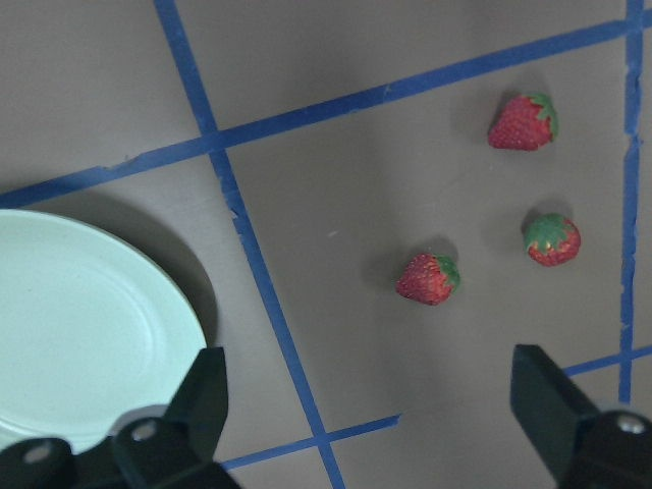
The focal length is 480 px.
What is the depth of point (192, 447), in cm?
10.4
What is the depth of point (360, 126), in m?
0.265
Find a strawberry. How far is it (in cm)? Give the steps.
Pixel: (526, 126)
Opposite edges: (496, 122), (557, 122)
Span in the image = 557 - 496 = 61 px
Actual span ≈ 3.0 cm
Depth = focal length · actual span / span in the image = 480 · 3.0 / 61 = 23.6 cm
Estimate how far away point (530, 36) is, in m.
0.254
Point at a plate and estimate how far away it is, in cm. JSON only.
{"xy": [103, 340], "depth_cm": 29.8}
